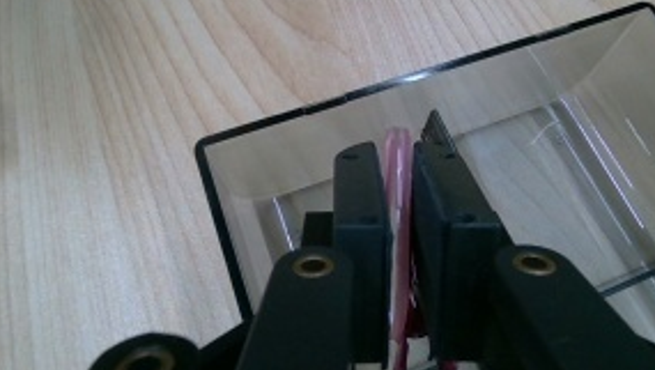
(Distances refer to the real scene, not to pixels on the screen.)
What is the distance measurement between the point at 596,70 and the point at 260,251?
4.62 inches

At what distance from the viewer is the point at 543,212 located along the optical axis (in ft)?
0.50

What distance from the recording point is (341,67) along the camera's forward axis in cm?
17.0

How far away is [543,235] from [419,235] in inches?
3.14

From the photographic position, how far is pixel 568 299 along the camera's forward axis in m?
0.06

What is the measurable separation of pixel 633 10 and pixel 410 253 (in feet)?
0.31

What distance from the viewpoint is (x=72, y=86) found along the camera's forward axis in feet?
0.55

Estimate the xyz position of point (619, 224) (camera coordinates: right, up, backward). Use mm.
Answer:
(90, -12, -151)

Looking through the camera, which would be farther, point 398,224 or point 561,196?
point 561,196

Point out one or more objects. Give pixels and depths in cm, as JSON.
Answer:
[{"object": "thin red card", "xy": [396, 175], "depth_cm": 9.5}]

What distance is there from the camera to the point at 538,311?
0.194 feet

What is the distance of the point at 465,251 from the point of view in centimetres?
7.3

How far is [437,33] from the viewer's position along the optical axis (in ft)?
0.58

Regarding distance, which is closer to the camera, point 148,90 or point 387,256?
point 387,256

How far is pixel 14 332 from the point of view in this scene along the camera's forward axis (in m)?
0.14

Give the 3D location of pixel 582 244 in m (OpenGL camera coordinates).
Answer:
(0.077, -0.018, -0.148)

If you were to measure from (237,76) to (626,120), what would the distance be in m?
0.13
